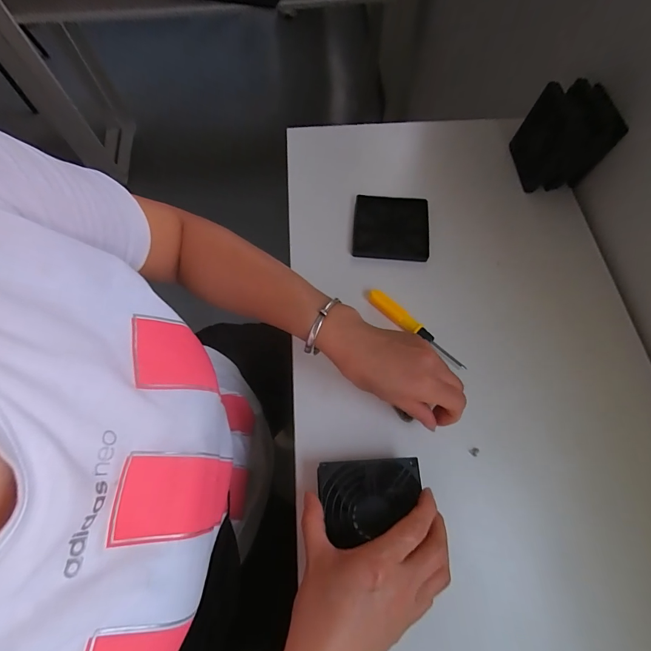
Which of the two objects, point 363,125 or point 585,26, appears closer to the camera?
point 363,125

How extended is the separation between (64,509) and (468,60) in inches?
67.16

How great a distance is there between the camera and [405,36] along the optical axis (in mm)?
1286

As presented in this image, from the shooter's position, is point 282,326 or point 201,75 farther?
point 201,75

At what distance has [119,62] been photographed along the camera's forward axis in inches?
61.86

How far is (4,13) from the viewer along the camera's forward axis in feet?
2.976

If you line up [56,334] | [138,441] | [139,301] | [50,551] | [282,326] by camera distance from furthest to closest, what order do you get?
1. [282,326]
2. [139,301]
3. [138,441]
4. [56,334]
5. [50,551]

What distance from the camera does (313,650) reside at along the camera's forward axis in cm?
23.6

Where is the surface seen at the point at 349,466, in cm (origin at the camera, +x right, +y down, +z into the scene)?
(2.2, 13.0, 33.0)

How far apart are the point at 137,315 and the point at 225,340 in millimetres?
437

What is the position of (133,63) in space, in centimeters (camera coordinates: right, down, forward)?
(-87.2, -119.2, 161.6)

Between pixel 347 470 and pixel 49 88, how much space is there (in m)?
1.429

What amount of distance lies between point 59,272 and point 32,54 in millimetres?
1257

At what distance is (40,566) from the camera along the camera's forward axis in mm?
179

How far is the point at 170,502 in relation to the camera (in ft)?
0.810

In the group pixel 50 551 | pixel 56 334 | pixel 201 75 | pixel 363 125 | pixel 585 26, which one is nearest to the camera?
pixel 50 551

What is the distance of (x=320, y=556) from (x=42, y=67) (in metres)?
1.454

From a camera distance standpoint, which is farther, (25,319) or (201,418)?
(201,418)

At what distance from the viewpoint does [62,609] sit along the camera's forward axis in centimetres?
18.6

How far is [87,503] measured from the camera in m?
0.202

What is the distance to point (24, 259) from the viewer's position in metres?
0.204

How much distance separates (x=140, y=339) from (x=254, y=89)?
2015 millimetres

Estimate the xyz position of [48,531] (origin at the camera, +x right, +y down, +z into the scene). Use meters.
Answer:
(-0.139, 0.104, 0.182)
